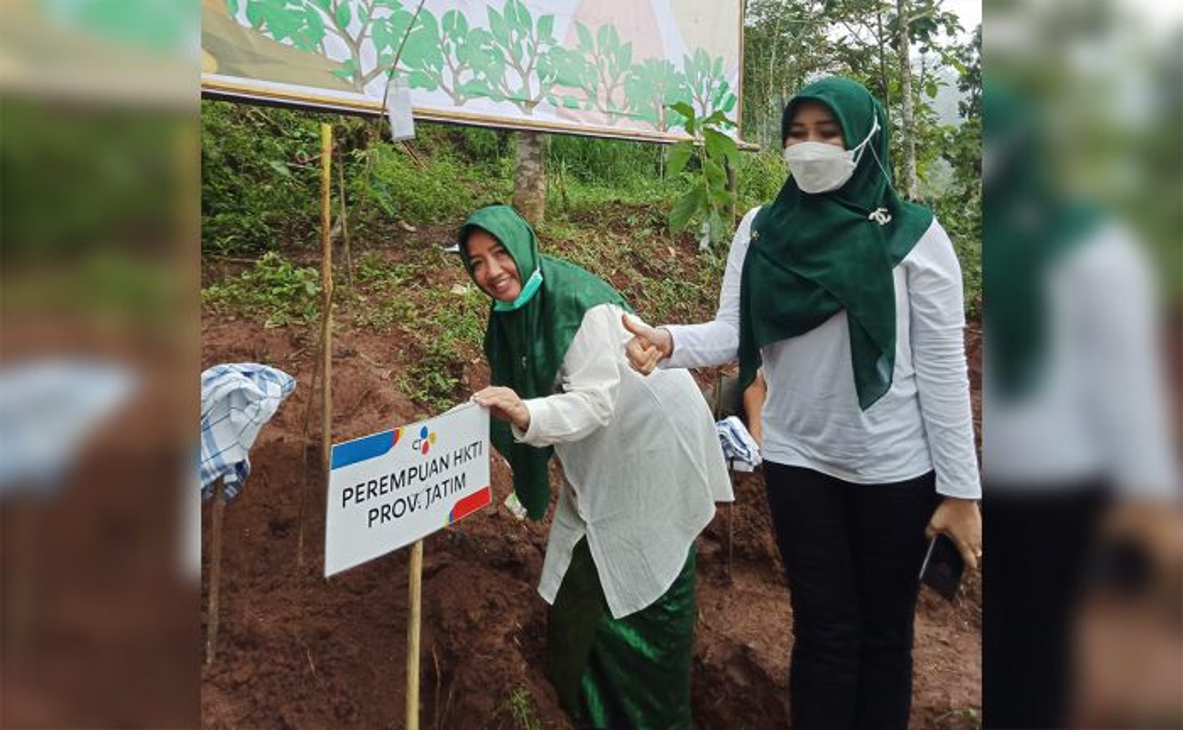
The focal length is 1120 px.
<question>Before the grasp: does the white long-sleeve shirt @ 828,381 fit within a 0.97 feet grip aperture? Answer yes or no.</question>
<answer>No.</answer>
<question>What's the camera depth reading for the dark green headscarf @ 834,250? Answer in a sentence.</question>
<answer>I'd say 6.7 feet.</answer>
